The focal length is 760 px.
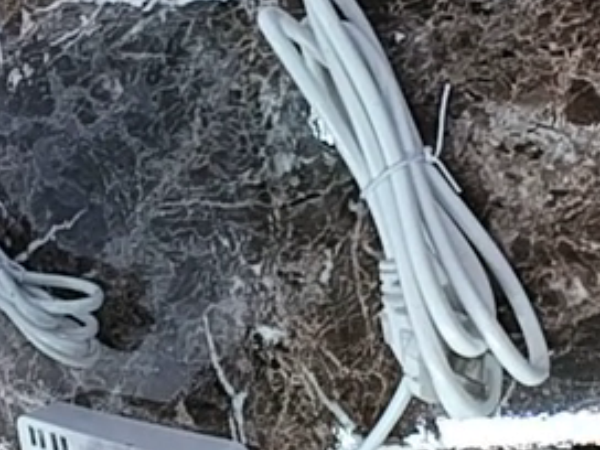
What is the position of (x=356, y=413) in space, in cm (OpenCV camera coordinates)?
(2.6, 8.4, 33.2)

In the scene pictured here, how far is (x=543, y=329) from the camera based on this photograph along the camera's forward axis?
0.278 m

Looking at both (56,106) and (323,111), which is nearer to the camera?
(323,111)

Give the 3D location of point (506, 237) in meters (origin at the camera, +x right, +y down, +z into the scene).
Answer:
(0.078, 0.006, 0.281)

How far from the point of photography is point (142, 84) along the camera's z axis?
373 mm

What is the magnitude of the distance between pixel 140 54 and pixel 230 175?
0.082m

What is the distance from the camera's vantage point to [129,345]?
1.337ft

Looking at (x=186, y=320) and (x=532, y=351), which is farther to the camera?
(x=186, y=320)

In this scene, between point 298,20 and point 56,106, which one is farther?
point 56,106

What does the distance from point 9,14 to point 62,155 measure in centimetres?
9.9

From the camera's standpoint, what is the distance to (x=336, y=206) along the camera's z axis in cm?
32.1

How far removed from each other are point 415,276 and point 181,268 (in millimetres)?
153

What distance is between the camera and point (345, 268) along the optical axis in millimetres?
323

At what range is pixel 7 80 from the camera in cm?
43.7

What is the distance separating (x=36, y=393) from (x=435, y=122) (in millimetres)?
323

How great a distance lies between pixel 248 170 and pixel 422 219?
0.105 meters

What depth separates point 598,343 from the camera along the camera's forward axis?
0.876 feet

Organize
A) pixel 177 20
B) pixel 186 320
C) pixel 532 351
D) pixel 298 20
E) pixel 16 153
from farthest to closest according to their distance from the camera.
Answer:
pixel 16 153 → pixel 186 320 → pixel 177 20 → pixel 298 20 → pixel 532 351

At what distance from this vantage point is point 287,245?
338 millimetres

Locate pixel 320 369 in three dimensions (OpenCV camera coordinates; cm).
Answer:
(1.0, 6.5, 33.8)

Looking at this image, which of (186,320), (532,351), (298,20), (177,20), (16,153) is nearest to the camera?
(532,351)

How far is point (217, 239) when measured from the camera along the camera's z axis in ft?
1.180

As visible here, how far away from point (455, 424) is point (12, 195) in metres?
0.300
